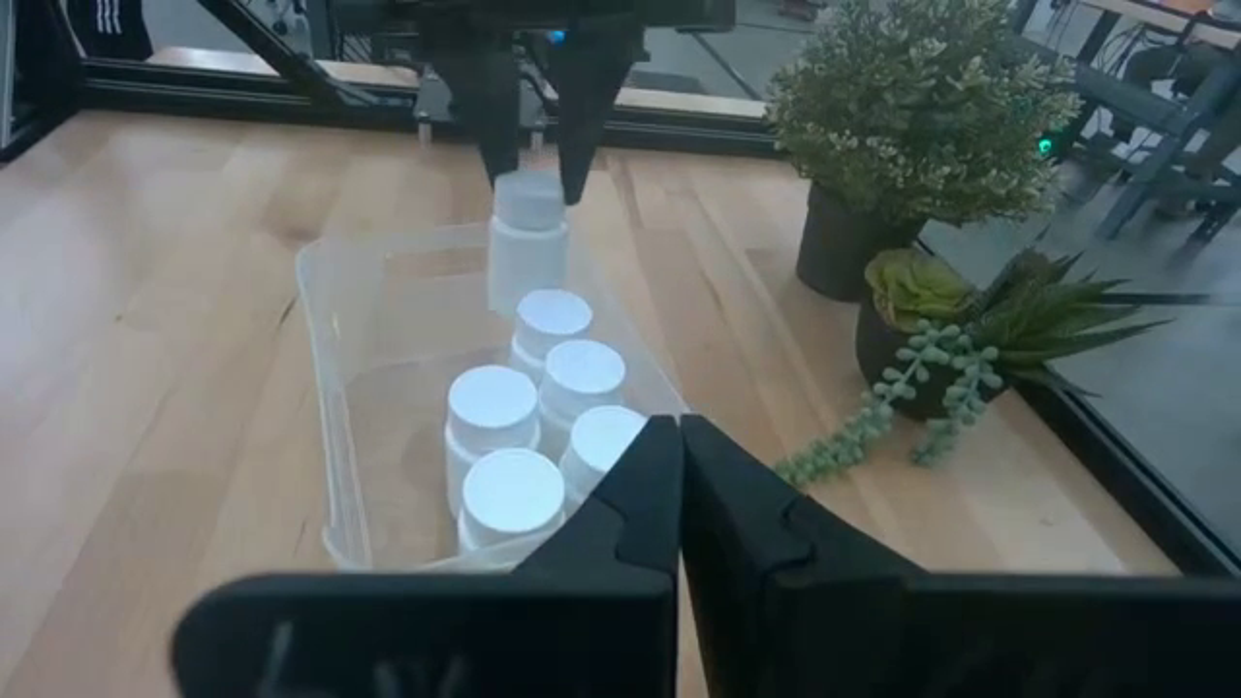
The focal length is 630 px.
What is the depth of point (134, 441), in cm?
30.0
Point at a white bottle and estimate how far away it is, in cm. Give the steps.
Pixel: (528, 251)
Endpoints: (527, 171), (527, 291)
Size in the image = 291 - 171 = 120 px
True size: about 6.0 cm
Depth = focal length * true size / size in the image = 630 * 6.0 / 120 = 31.5 cm
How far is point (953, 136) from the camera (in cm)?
36.6
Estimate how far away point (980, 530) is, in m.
0.333
